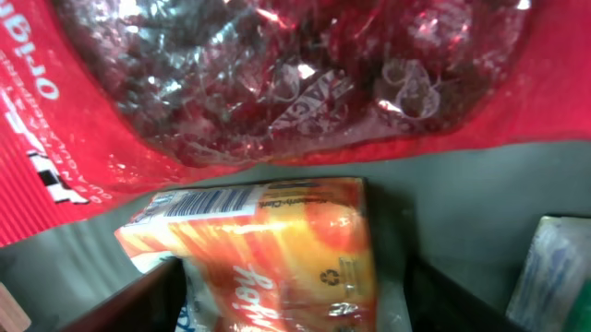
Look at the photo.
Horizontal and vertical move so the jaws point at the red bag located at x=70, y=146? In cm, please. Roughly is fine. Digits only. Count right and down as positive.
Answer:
(-5, -5)
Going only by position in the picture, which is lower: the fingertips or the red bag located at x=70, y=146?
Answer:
the fingertips
